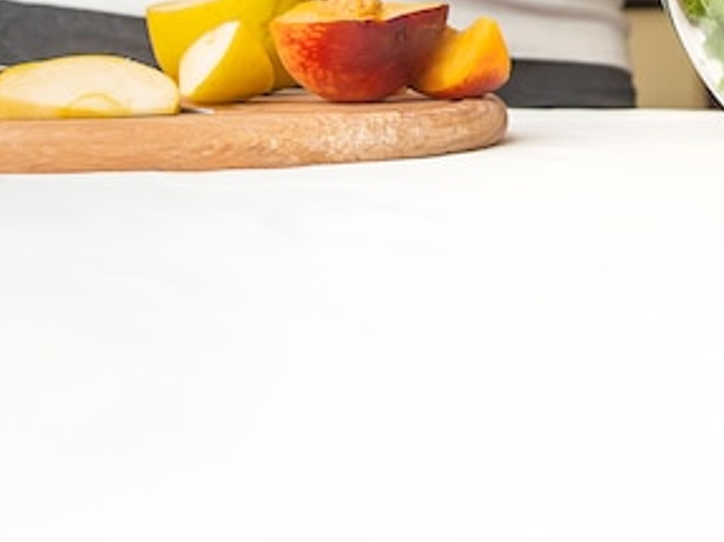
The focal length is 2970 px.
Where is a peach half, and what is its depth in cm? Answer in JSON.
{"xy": [356, 44], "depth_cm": 122.4}
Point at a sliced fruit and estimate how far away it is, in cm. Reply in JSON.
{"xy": [79, 89], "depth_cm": 121.2}
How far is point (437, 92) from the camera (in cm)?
125.9
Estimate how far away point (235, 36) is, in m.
1.271
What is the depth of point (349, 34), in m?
1.222
